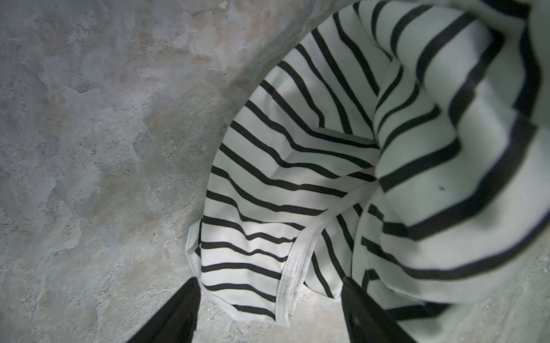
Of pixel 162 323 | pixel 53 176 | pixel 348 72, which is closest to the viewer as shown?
pixel 162 323

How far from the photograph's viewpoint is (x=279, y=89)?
6.23 inches

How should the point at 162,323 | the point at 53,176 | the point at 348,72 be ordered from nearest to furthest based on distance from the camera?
the point at 162,323 → the point at 348,72 → the point at 53,176

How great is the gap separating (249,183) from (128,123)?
11.8cm

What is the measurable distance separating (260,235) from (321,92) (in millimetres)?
128

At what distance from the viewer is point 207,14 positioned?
0.17 metres

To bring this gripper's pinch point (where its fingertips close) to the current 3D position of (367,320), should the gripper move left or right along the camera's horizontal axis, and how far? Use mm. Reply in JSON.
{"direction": "right", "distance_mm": 35}

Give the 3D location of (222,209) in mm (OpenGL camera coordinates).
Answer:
(-45, -30, -175)

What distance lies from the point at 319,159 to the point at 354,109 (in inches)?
1.82

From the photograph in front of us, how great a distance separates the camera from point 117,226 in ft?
0.57

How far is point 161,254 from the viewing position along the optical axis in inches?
6.95

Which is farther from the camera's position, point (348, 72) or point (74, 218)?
point (74, 218)

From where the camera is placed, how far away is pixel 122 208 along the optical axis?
0.569 ft

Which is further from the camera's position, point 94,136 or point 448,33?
point 94,136

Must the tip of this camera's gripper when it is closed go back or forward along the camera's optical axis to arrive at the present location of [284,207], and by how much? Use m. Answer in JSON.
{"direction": "forward", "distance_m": 0.077}

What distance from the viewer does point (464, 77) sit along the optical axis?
2.92 inches

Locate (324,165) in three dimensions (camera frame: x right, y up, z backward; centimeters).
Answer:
(4.6, 0.7, -16.9)

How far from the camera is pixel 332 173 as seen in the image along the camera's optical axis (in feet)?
0.56

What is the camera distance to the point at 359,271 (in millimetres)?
139

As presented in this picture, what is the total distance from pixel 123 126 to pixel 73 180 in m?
0.06

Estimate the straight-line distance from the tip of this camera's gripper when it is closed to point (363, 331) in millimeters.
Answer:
42

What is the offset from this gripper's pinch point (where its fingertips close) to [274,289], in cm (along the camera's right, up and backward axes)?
(0.2, -5.3, -8.9)

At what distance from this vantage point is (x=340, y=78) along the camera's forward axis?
15.1 centimetres

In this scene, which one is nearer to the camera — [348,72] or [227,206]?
[348,72]

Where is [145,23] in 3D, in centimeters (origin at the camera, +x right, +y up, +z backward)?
(-11.0, 12.4, -16.8)

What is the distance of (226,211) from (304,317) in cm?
12.6

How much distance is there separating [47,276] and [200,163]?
167 mm
